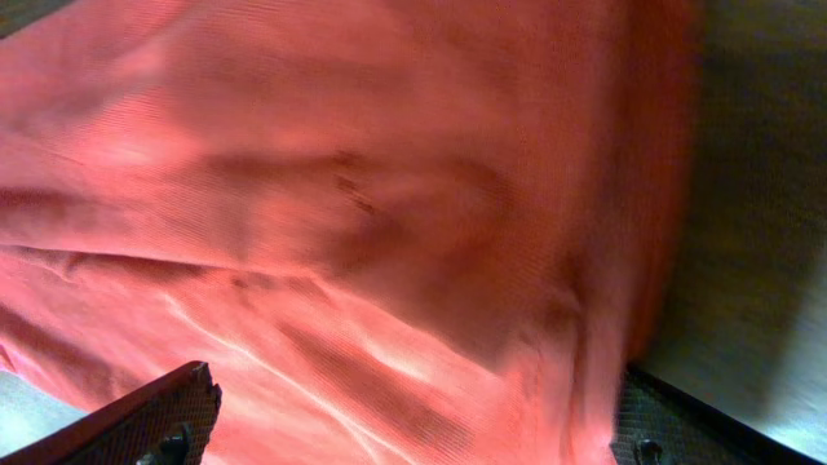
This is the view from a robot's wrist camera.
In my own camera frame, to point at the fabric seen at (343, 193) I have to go up.
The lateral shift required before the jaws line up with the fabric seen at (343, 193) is 1.9 cm left.
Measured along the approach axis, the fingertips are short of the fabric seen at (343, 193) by 3.9 cm.
